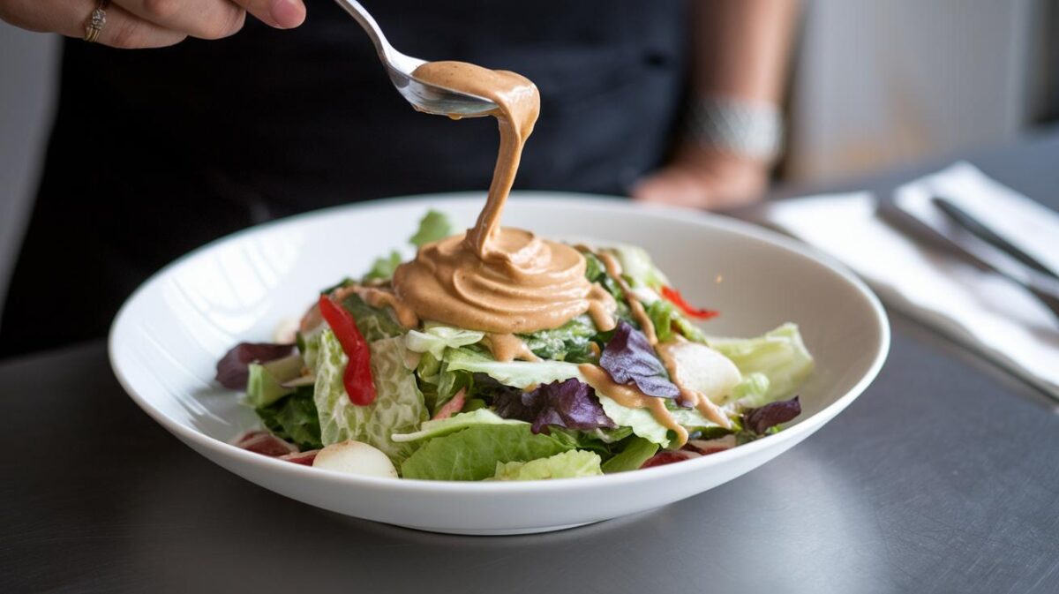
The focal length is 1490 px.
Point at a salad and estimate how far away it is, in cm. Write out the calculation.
Position in the image: (514, 385)
Endpoints: (226, 385), (810, 367)
Span in pixels = √((810 - 226)² + (385 - 367)²) = 584 px
Actual span ≈ 18.8 cm
Depth = focal length · actual span / span in pixels = 1490 · 18.8 / 584 = 48.0 cm
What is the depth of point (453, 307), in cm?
47.8
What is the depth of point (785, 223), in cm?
68.0
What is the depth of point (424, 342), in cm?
47.2
